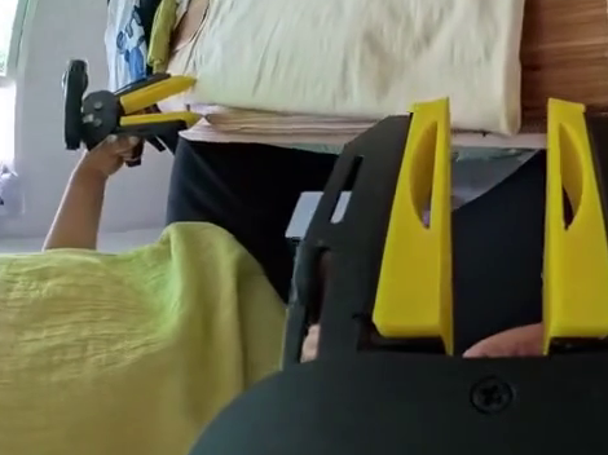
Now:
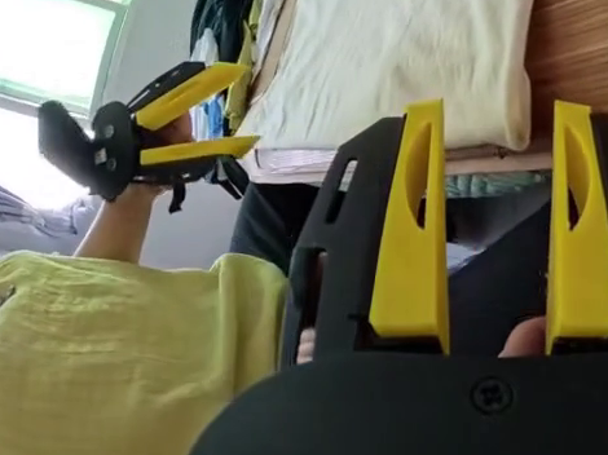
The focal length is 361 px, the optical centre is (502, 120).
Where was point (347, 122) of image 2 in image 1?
[306, 84]
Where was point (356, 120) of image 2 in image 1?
[317, 84]
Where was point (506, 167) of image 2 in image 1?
[485, 143]
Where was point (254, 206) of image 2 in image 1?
[189, 165]
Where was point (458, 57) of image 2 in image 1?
[441, 32]
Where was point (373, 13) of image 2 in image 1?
out of view
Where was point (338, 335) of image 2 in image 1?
on the gripper
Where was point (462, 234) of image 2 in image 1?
hidden
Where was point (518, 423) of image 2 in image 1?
on the gripper
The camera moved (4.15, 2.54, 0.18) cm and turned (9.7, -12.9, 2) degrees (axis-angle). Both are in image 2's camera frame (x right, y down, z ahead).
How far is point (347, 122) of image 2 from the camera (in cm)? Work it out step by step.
In image 1: (306, 84)
Lens distortion: too large to triangulate
Depth: about 32.8 cm
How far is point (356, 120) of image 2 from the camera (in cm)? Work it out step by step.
In image 1: (317, 84)
Lens distortion: too large to triangulate
Depth: about 31.3 cm
